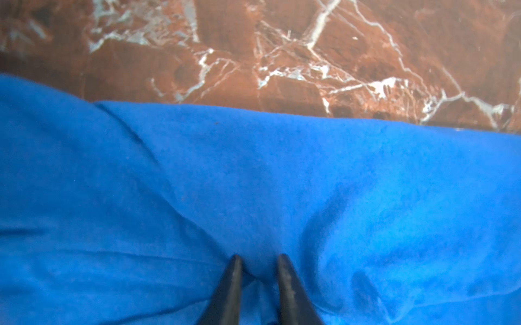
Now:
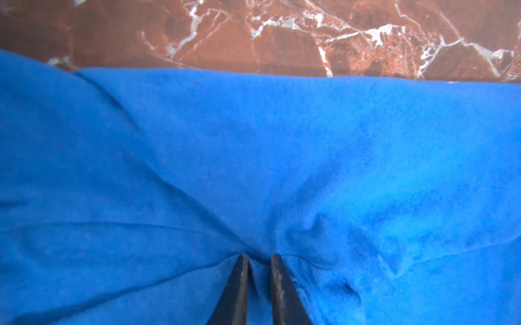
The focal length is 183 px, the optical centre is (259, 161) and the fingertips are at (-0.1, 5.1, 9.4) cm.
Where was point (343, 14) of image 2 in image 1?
[348, 67]
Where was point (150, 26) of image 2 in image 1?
[160, 74]
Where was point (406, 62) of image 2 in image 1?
[408, 115]
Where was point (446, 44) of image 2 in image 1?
[447, 98]
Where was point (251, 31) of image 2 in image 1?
[258, 81]
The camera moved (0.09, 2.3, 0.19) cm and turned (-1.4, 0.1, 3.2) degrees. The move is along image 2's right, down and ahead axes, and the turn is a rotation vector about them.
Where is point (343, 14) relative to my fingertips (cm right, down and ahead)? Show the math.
Same point in image 1: (348, 67)
Lens distortion: small
With the camera's turn undone = (348, 67) rotated by (1.4, -0.1, -3.2) degrees = (343, 56)
Disparity in y = 56 - 14 = 42 px
Pixels from centre = 56 - 161 = -105 px
Depth = (focal length · move down - pixels from centre · move ahead) / disparity = (183 · 2.3 - (-105) · 0.19) / 42 = (420.9 - (-19.95)) / 42 = 440.85 / 42 = 10.5 cm
Right of the camera ≈ 4.9 cm
Down from the camera ≈ -7.9 cm
Offset = (right, down, depth) - fingertips = (4.9, -7.9, 10.5) - (-0.1, 5.1, 9.4) = (5.0, -13.0, 1.1) cm
Between the fingers? no
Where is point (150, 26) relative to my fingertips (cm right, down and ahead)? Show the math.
Same point in image 1: (160, 74)
Lens distortion: small
With the camera's turn undone = (160, 74) rotated by (1.4, -0.1, -3.2) degrees = (154, 74)
Disparity in y = 74 - 26 = 48 px
Pixels from centre = 74 - 161 = -87 px
Depth = (focal length · move down - pixels from centre · move ahead) / disparity = (183 · 2.3 - (-87) · 0.19) / 48 = (420.9 - (-16.53)) / 48 = 437.43 / 48 = 9.1 cm
Right of the camera ≈ -5.4 cm
Down from the camera ≈ -6.3 cm
Offset = (right, down, depth) - fingertips = (-5.4, -6.3, 9.1) - (-0.1, 5.1, 9.4) = (-5.3, -11.4, -0.3) cm
Between the fingers? no
